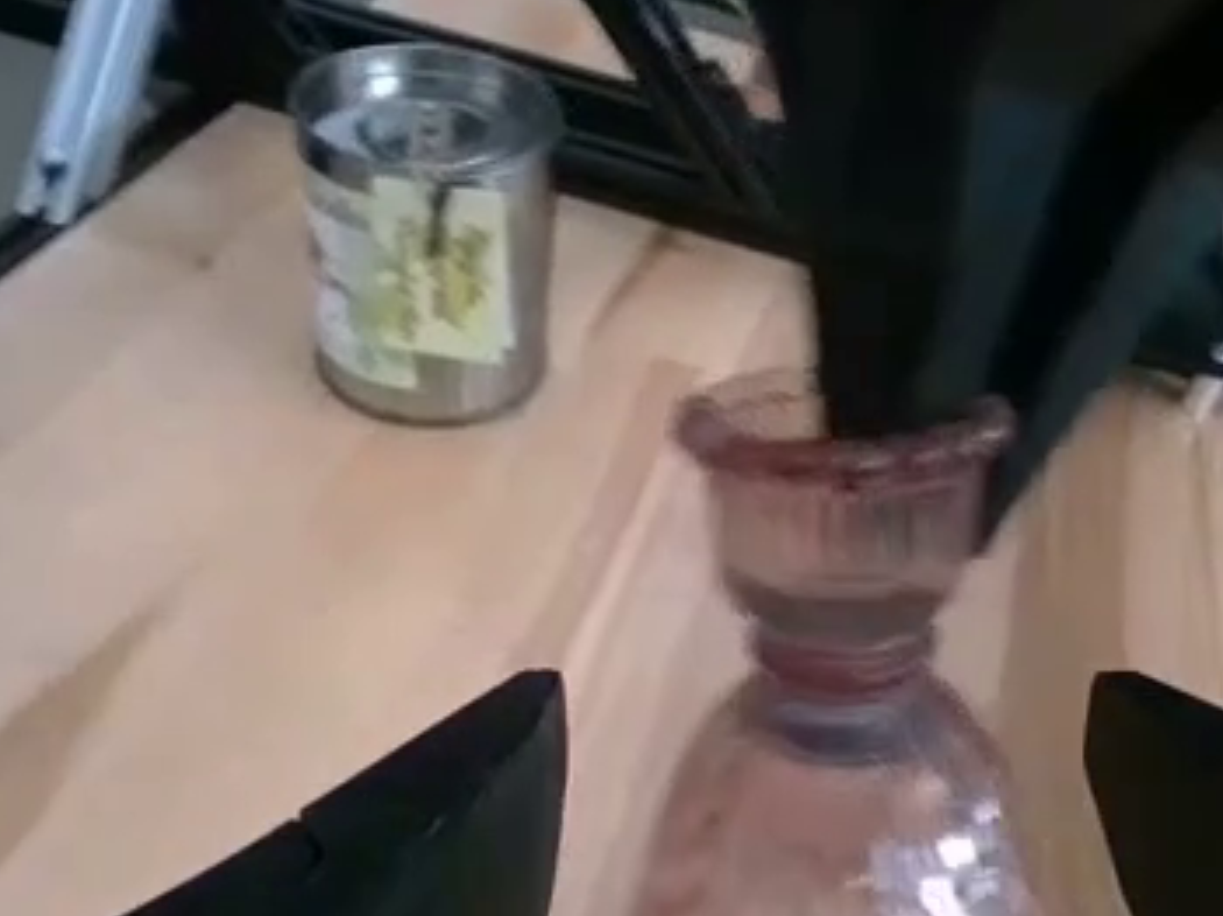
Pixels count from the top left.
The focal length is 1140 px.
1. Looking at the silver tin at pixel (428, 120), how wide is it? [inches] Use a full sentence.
From the image, the width of the silver tin at pixel (428, 120) is estimated at 2.6 inches.
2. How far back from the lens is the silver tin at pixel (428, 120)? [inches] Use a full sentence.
The distance between the lens and the silver tin at pixel (428, 120) is 12.4 inches.
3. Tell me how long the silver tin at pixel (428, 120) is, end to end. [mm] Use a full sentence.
The overall length of the silver tin at pixel (428, 120) works out to 111 millimeters.
